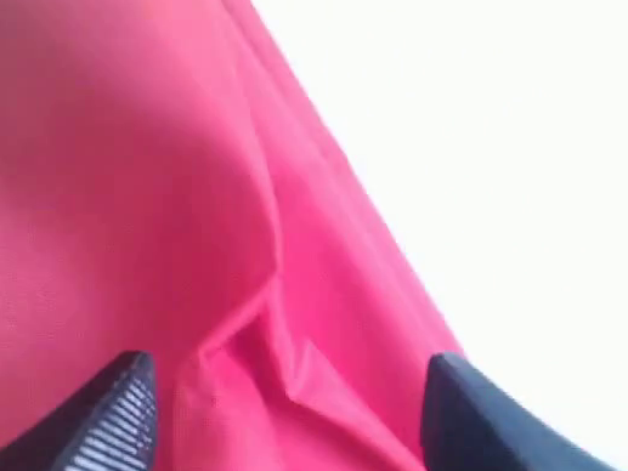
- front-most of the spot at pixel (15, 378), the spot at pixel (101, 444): spot at pixel (101, 444)
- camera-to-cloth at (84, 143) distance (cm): 18
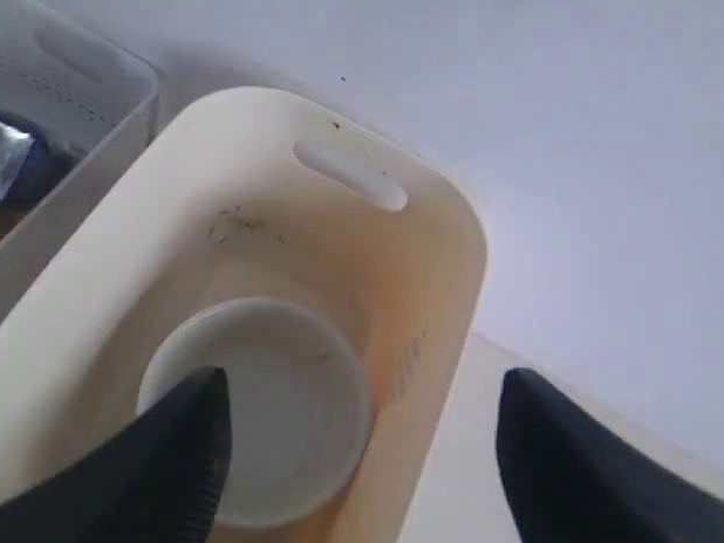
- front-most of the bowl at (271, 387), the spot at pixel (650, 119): spot at pixel (650, 119)
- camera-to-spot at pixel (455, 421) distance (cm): 41
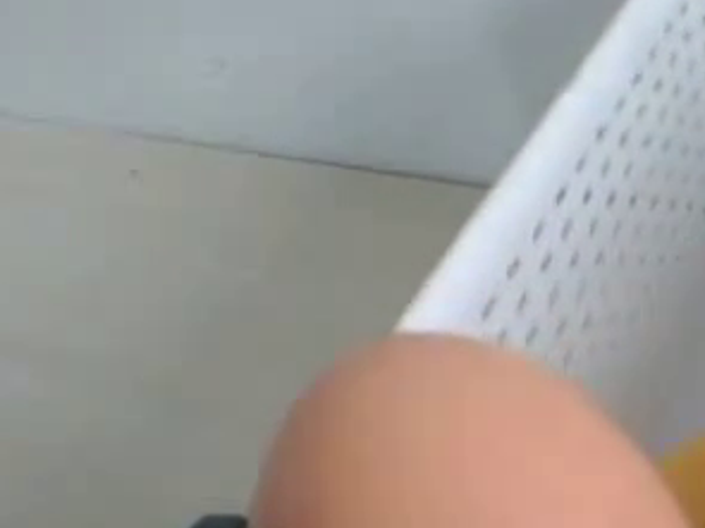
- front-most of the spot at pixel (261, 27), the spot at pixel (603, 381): spot at pixel (603, 381)
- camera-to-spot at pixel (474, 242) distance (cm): 19
